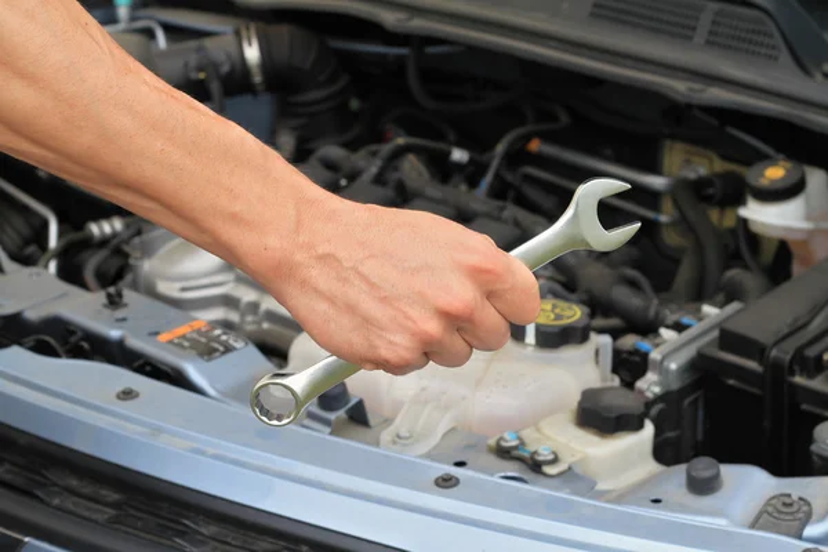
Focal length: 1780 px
Estimate the distance between the camera and the black cap seen at (556,324). Report lengths in meters. Answer in a sentence.
Answer:
The camera is 1.38m from the black cap seen at (556,324).
how far away is the metal tool seen at (529,253) from the air intake hose seen at (255,71)
Report lengths in meters. Tell me briefly.
Answer:
Close to 0.78m.
The metal tool seen at (529,253) is how far from the camera (meters)? Tell me briefly.
Answer:
Looks like 1.09m.
Depth reading at the air intake hose seen at (255,71) (meters)? Tell me briefly.
Answer:
Somewhere near 1.82m.
How far from the black cap seen at (556,324) is the point at (324,456) (meters)? Answer in a sentence.
Answer:
It comes to 0.23m.
how far away is the white plastic container seen at (475,389) from the point at (418,435)
Report lengths in meters. Tell me briefly.
Answer:
Looks like 0.07m.
Which sits further from the lens, the white plastic container seen at (475,389) or the point at (450,254)? Answer in a sentence.
Answer:
I think the white plastic container seen at (475,389).
Camera distance of the point at (324,456) (meters)? Tell me briefly.
Answer:
About 1.25m.
